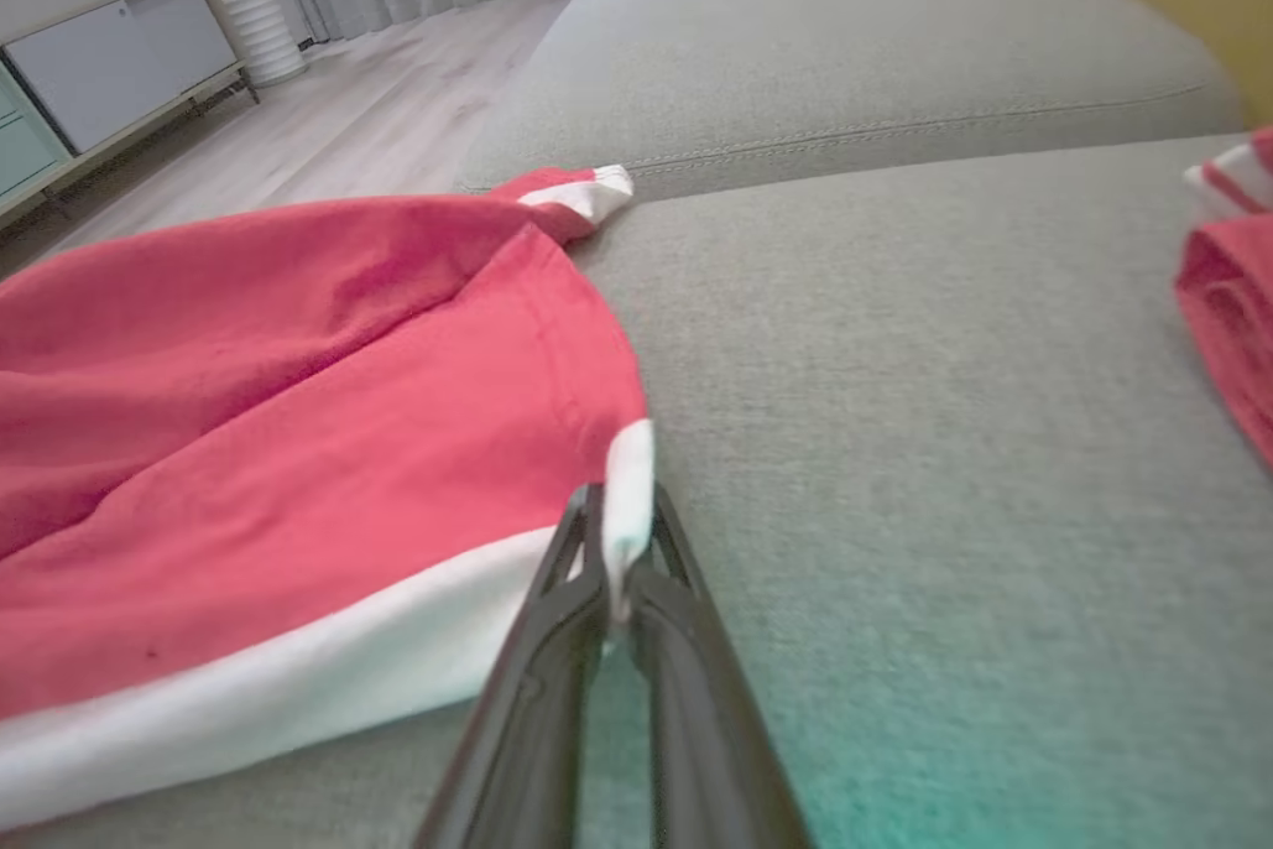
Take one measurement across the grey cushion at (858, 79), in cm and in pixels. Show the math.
Physical span ≈ 50.1 cm
Opposite edges: (517, 79), (1226, 79)
Apparent span = 1226 - 517 = 709 px
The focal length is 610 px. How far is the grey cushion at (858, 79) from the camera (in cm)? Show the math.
Distance from the camera = focal length × physical span / apparent span = 610 × 50.1 / 709 = 43.1 cm
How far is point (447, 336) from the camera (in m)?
0.185
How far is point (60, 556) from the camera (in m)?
0.156
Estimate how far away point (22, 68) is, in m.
1.598
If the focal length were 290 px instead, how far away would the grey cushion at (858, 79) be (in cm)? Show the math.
Distance from the camera = focal length × physical span / apparent span = 290 × 50.1 / 709 = 20.5 cm
